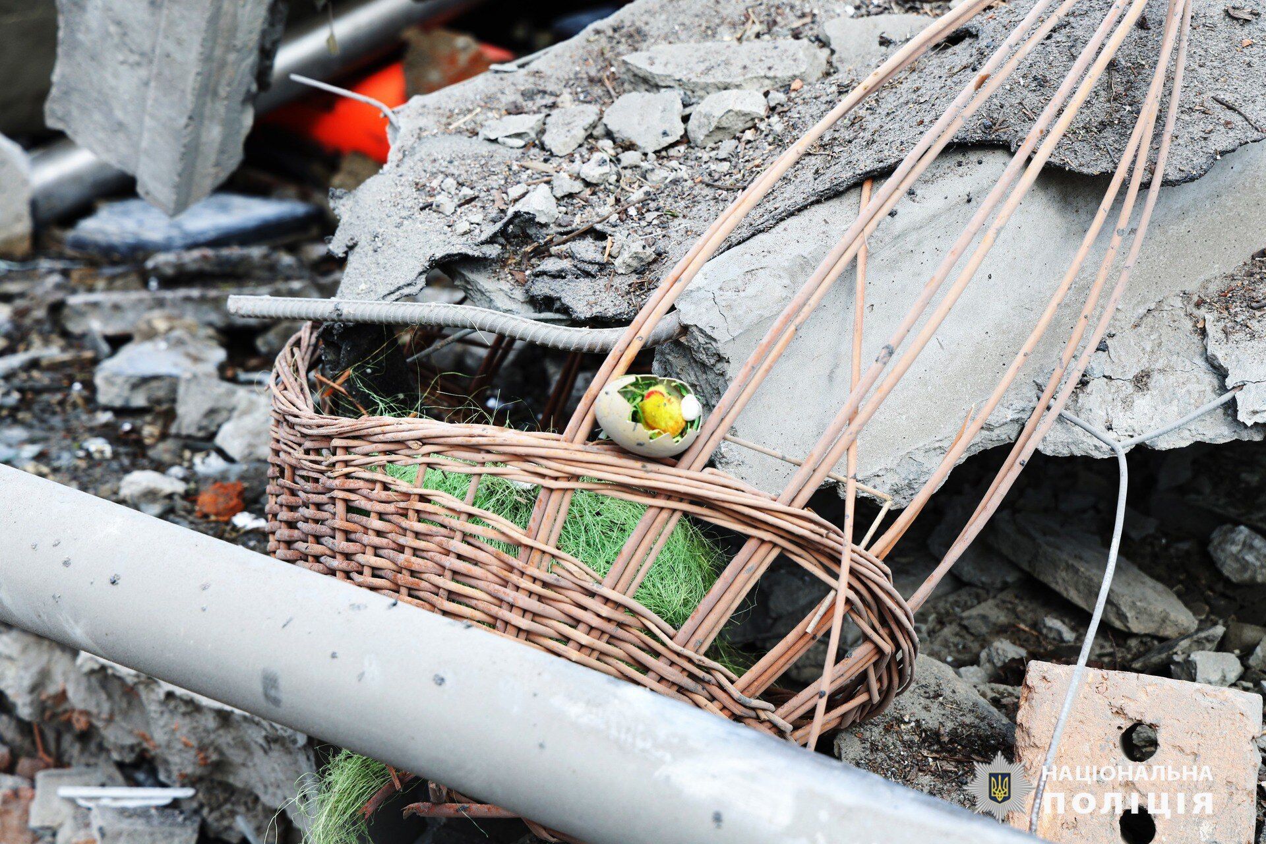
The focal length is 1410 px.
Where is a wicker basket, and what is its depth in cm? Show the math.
Pixel: (525, 583)
Opposite edges: (272, 462), (910, 655)
Apparent size = sqrt((910 - 272)^2 + (655 - 462)^2) = 667 px
Real size ≈ 35.2 cm
Distance = focal length * real size / apparent size = 1410 * 35.2 / 667 = 74.4 cm
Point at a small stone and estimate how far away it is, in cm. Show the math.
Pixel: (727, 64)
Opposite edges: (628, 67), (825, 62)
Apparent size = sqrt((825 - 628)^2 + (67 - 62)^2) = 197 px
Real size ≈ 14.4 cm
Distance = focal length * real size / apparent size = 1410 * 14.4 / 197 = 103.1 cm
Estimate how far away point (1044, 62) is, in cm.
89.5
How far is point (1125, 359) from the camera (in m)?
0.90
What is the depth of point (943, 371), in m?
0.86
